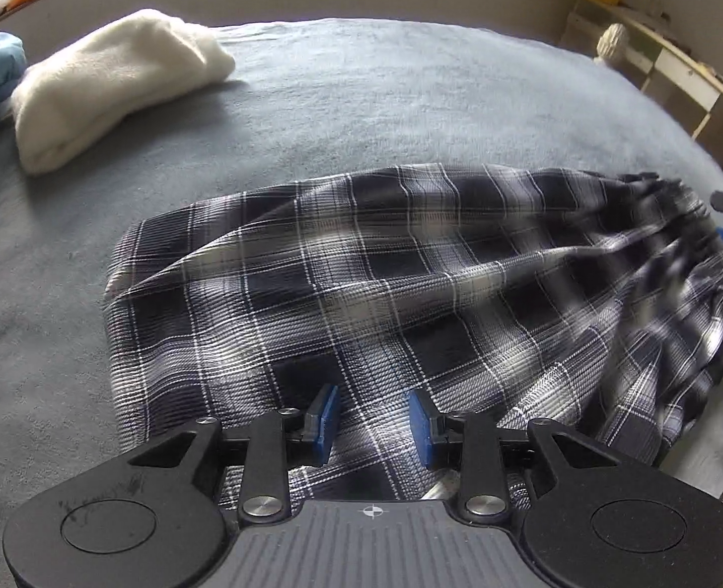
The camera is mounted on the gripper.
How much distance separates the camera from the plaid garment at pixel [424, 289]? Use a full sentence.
The plaid garment at pixel [424, 289] sits 18.4 centimeters from the camera.
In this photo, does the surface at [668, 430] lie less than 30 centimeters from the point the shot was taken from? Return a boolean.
true
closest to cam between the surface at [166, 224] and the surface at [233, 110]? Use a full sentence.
From the camera's viewpoint, the closer of the surface at [166, 224] and the surface at [233, 110] is the surface at [166, 224].
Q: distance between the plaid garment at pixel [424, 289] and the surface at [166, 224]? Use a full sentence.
Going straight from the plaid garment at pixel [424, 289] to the surface at [166, 224] covers 14.5 centimeters.
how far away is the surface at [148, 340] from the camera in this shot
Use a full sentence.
Seen from the camera, the surface at [148, 340] lies at a depth of 15.9 centimeters.
